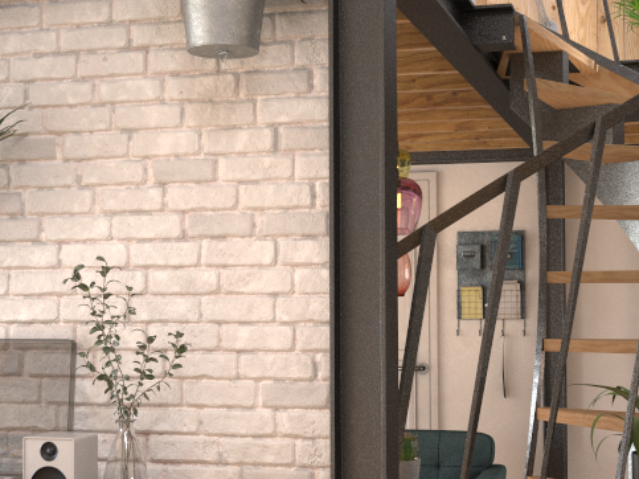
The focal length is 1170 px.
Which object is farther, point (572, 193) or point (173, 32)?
point (572, 193)

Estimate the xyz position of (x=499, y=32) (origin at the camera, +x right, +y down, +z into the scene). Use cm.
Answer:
(63, -73, 412)

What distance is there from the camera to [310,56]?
2947 mm

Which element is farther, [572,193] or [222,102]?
[572,193]

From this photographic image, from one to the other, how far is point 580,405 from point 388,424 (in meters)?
4.83

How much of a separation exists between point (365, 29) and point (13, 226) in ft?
3.56

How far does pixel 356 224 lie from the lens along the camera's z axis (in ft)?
9.34

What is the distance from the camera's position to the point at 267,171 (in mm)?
2965

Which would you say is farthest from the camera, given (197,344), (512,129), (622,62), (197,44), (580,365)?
(580,365)

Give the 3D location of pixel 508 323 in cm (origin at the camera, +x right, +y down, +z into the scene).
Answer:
(122, 54, 747)

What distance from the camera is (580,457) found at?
730 cm

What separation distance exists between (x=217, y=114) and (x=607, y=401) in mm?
4918

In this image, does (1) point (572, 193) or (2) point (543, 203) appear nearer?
(2) point (543, 203)

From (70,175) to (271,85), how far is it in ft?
1.96

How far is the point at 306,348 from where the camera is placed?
2911 mm

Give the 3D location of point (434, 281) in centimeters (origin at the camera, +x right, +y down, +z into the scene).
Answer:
(75, 27, 760)

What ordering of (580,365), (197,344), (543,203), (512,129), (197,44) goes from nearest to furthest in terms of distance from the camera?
(197,44) → (197,344) → (543,203) → (512,129) → (580,365)

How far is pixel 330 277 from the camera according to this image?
2.80m

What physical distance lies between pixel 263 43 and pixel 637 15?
173 inches

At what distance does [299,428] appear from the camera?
2907mm

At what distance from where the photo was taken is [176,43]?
305cm

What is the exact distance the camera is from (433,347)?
7.58m

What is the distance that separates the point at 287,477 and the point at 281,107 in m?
0.92
